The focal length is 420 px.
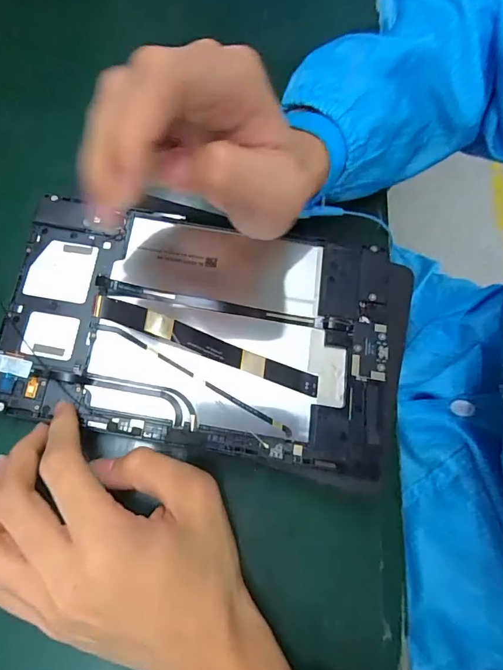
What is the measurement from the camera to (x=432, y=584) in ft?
1.331

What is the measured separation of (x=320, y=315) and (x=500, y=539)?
0.278m

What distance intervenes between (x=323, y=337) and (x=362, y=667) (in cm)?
18.5

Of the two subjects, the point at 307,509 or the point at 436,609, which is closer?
the point at 307,509

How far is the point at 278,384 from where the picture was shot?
26.3cm

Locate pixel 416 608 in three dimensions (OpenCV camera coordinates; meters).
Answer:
(0.144, 0.249, 0.409)

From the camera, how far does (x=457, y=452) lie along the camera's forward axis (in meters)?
0.425

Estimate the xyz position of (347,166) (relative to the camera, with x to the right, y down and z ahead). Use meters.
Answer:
(0.058, -0.107, 0.277)

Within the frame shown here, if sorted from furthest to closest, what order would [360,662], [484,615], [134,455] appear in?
[484,615] → [360,662] → [134,455]

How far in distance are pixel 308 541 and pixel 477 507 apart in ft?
0.741

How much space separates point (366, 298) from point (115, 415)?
17.6 centimetres

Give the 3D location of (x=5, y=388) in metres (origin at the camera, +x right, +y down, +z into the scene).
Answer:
(-0.148, 0.032, 0.231)

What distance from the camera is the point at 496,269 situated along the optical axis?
130.4 cm

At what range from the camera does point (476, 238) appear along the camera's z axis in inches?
50.48

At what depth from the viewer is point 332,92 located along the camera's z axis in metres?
0.268

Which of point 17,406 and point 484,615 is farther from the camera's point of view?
point 484,615

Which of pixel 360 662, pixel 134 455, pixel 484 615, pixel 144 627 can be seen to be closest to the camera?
pixel 144 627

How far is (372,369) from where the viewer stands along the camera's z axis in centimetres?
27.3

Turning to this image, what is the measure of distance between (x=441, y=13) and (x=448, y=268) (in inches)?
43.21

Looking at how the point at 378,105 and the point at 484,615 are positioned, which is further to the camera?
the point at 484,615

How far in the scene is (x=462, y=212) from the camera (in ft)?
4.094

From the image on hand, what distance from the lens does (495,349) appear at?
1.403 ft

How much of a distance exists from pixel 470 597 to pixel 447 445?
0.126 m
